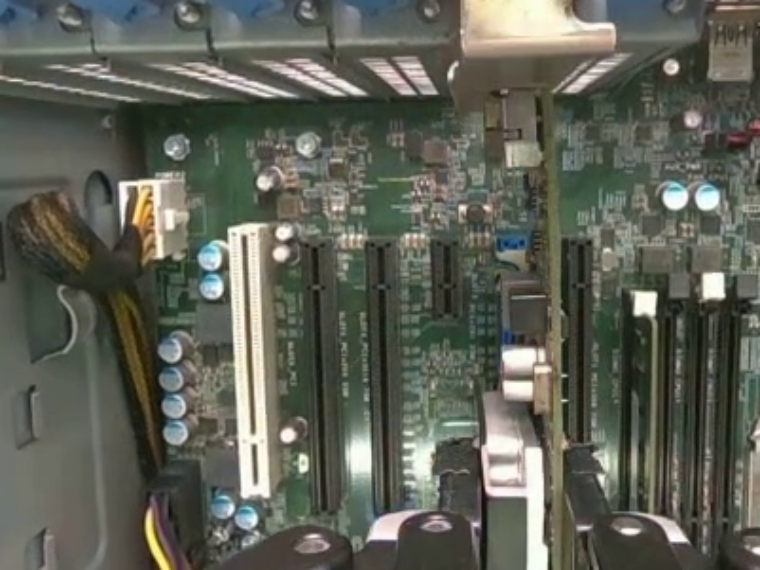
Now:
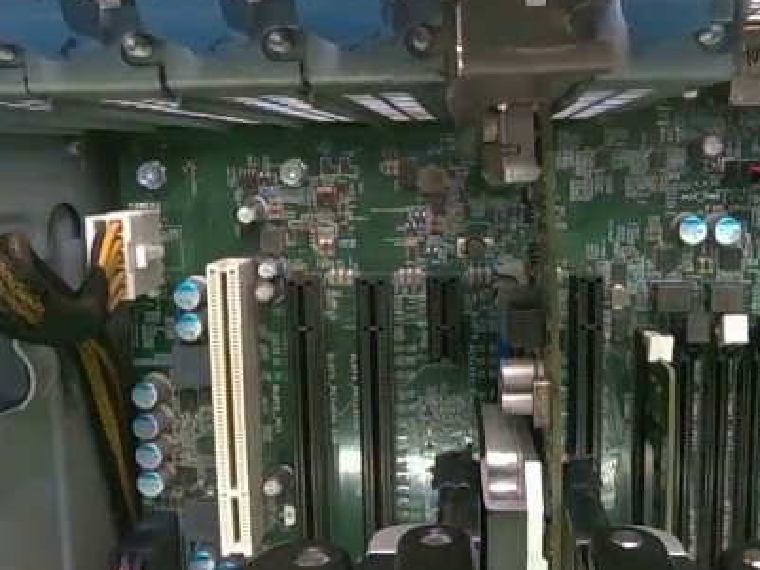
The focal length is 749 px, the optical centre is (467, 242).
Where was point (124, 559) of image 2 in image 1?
[152, 498]
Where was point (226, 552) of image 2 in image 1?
[246, 494]
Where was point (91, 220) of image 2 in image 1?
[124, 186]
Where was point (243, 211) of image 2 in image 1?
[262, 179]
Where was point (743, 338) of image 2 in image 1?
[721, 294]
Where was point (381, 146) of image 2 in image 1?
[388, 120]
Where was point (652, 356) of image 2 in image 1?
[638, 311]
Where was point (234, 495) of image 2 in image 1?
[253, 441]
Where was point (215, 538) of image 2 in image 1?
[235, 483]
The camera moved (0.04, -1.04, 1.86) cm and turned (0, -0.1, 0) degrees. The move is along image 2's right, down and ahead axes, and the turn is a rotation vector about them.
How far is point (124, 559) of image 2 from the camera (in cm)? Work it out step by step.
Match in image 1: (152, 498)
Lens distortion: small
Without the rotation = (152, 498) rotated by (0, 0.1, 0) degrees = (154, 498)
Disparity in y = 498 - 559 = -61 px
Pixels from centre = 498 - 242 = 256 px
Depth = (focal length * move down - pixels from centre * move ahead) / disparity = (749 * (-1.04) - 256 * 1.86) / (-61) = (-778.96 - 476.16) / (-61) = -1255.12 / (-61) = 20.6 cm
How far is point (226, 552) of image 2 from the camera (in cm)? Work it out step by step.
Match in image 1: (246, 494)
Lens distortion: small
Without the rotation = (246, 494) rotated by (0, 0.1, 0) degrees = (247, 494)
Disparity in y = 494 - 552 = -58 px
Pixels from centre = 494 - 242 = 252 px
Depth = (focal length * move down - pixels from centre * move ahead) / disparity = (749 * (-1.04) - 252 * 1.86) / (-58) = (-778.96 - 468.72) / (-58) = -1247.68 / (-58) = 21.5 cm
